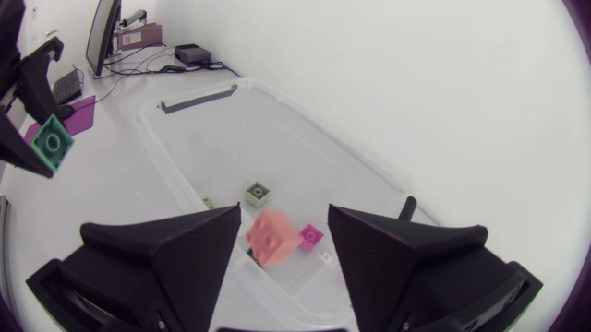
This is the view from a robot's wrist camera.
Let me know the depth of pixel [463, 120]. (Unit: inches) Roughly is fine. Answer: about 12 inches
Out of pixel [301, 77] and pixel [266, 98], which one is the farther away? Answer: pixel [301, 77]
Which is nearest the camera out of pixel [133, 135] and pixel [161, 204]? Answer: pixel [161, 204]
